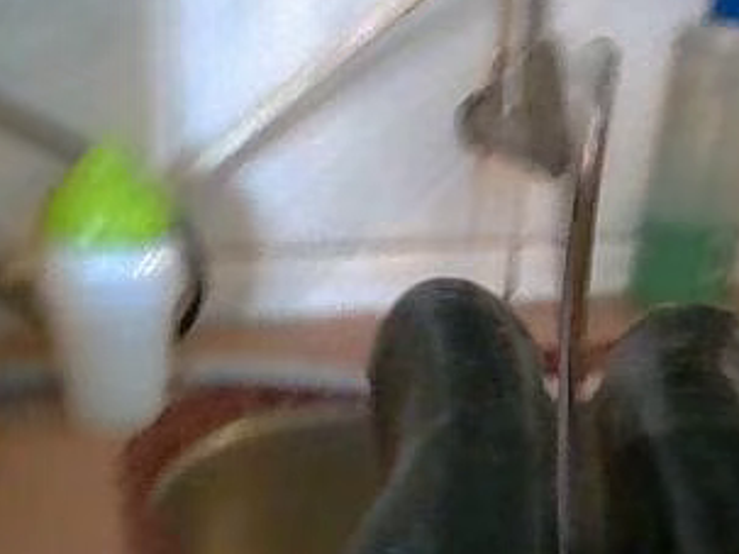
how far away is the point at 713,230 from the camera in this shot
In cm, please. 55.2 centimeters
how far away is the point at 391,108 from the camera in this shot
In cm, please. 52.3 centimeters
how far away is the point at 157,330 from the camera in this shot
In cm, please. 41.2 centimeters
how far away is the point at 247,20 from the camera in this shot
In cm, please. 48.5 centimeters
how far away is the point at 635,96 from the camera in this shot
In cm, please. 57.4 centimeters
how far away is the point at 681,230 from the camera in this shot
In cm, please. 55.4 centimeters
